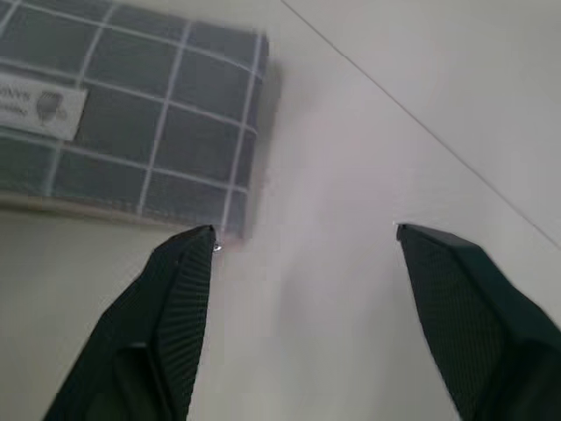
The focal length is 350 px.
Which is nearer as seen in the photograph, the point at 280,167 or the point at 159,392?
the point at 159,392

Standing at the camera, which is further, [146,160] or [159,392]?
[146,160]

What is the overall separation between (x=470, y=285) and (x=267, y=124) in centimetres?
17.4

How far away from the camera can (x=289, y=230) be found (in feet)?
0.65

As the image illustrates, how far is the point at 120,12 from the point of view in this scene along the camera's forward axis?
0.644 ft

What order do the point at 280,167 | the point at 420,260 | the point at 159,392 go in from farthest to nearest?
1. the point at 280,167
2. the point at 420,260
3. the point at 159,392

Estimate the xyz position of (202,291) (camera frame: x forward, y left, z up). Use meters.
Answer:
(0.084, 0.018, -0.020)

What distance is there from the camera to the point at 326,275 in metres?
0.19

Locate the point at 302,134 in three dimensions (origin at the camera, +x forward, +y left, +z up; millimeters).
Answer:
(225, -17, 49)

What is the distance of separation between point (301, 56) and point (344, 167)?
0.09m

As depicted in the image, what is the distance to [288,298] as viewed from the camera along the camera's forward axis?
0.18 m

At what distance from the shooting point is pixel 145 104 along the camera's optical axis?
18.1 cm

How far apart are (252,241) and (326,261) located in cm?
4.4

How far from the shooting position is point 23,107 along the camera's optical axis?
16.3cm

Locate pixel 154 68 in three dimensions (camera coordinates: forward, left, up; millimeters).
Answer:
(188, 66, 78)

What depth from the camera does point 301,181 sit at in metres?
0.21

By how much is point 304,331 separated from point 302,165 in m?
0.10

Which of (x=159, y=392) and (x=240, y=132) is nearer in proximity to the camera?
(x=159, y=392)

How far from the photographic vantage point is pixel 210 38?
8.23 inches

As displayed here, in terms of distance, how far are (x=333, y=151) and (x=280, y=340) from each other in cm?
12.3

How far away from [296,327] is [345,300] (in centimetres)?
3.2

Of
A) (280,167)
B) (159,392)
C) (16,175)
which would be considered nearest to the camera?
(159,392)

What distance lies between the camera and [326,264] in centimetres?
19.7
